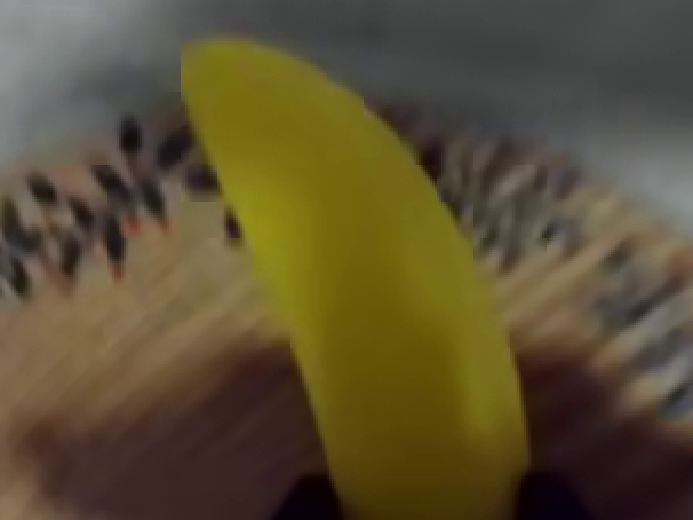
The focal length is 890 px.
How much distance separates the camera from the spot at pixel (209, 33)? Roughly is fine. 18 cm
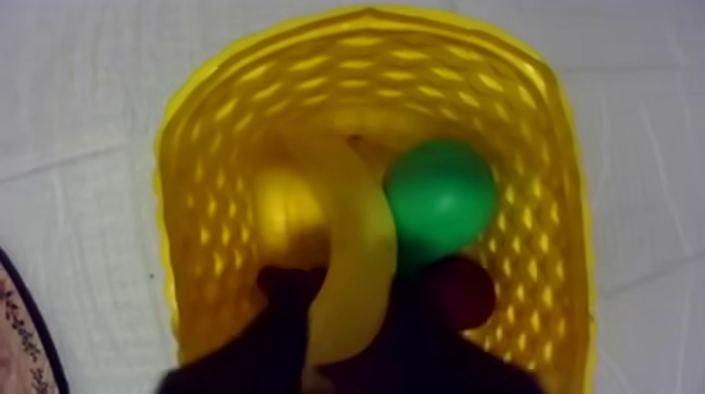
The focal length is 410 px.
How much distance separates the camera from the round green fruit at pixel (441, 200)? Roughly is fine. 19 cm
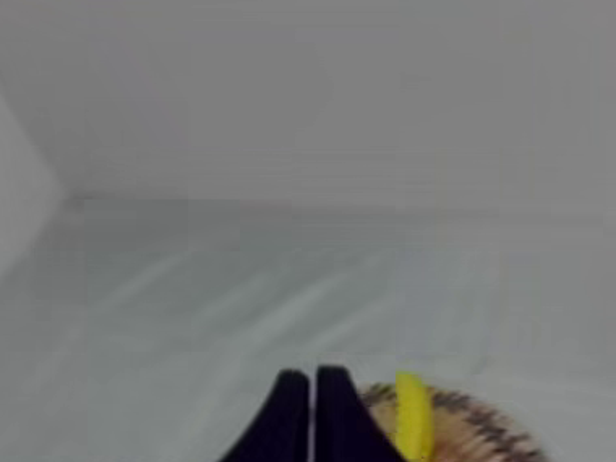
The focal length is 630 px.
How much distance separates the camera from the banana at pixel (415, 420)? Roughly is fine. 48 cm
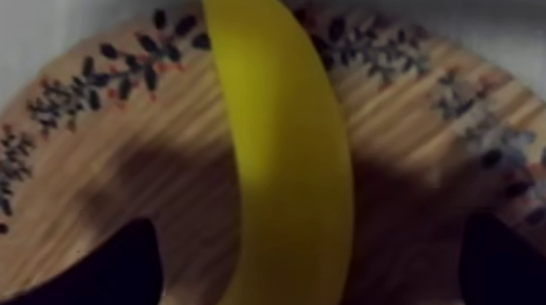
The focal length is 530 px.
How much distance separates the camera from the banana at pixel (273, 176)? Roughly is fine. 14 cm
